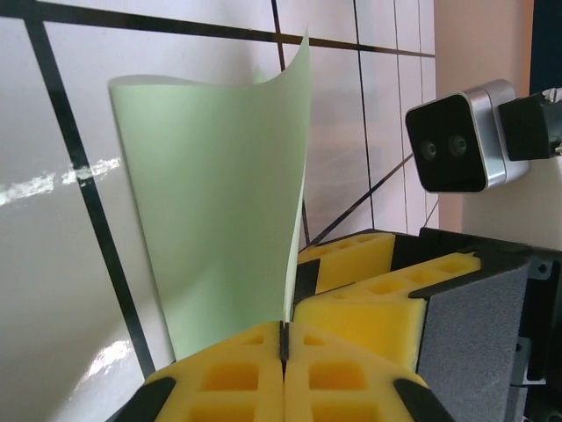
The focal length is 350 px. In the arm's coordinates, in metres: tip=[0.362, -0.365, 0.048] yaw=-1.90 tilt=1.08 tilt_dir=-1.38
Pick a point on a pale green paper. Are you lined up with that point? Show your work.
Pale green paper: pixel (215, 154)
Going straight down, the gripper lands at: (194, 318)
Gap right in the image ≈ 0.008 m
Gap up in the image ≈ 0.054 m
Image right, in the arm's axes = (cos(yaw), sin(yaw)) = (cos(-1.90), sin(-1.90)) = (-0.323, -0.946)
Image up, in the arm's axes = (-sin(yaw), cos(yaw)) = (0.946, -0.323)
Move = gap right * image right + gap up * image up = 0.008 * (-0.323, -0.946) + 0.054 * (0.946, -0.323) = (0.048, -0.025) m
New position = tip + move = (0.362, -0.365) + (0.048, -0.025) = (0.410, -0.390) m
Distance to move = sqrt(0.048^2 + (-0.025)^2) = 0.054 m
Lined up (within 0.02 m)? 0.054 >= 0.02, so no
